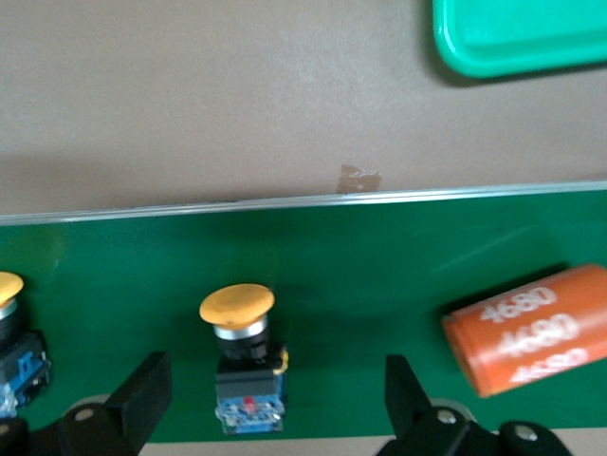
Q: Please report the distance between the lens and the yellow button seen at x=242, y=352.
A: Approximately 7.6 inches
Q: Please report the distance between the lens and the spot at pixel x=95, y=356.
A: Approximately 8.5 inches
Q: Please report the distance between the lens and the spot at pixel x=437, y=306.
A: Approximately 8.2 inches
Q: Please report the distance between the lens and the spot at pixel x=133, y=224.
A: Approximately 7.8 inches
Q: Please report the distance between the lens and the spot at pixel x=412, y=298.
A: Approximately 8.1 inches
